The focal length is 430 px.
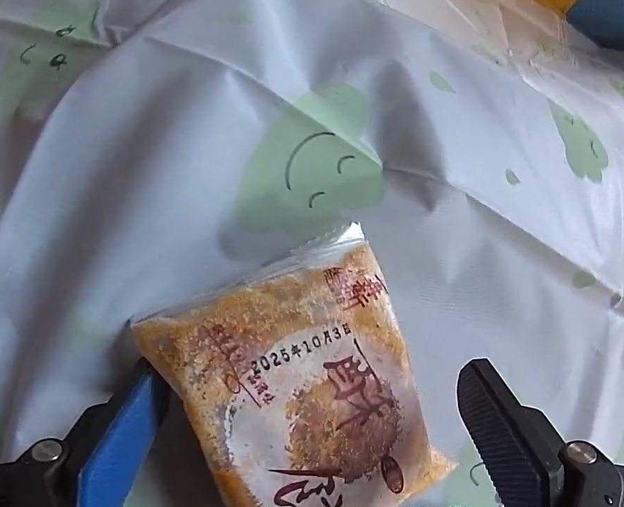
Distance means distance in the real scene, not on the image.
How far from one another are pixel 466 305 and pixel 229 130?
0.100m

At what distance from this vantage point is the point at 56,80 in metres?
0.130

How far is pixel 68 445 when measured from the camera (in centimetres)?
7.2

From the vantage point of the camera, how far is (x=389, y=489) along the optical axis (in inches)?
4.09

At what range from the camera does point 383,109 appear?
154mm

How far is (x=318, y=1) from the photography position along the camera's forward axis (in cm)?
16.6

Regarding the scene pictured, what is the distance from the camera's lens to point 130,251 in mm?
115

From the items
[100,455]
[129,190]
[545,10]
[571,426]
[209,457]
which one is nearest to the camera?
[100,455]

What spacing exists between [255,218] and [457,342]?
0.080m

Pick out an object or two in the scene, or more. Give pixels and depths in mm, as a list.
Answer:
- orange pastry packet [309,400]: 106 mm
- cloud-print tablecloth [176,36]: 128 mm

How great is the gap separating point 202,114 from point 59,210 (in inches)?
2.10

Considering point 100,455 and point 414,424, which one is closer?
point 100,455

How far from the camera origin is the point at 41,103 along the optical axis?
4.98 inches

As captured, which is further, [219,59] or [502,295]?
[502,295]

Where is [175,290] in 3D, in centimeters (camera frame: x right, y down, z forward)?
(-4.0, 1.1, 12.1)

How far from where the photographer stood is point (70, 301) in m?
0.109

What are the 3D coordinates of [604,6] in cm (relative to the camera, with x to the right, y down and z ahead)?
(45.0, -37.6, 46.7)
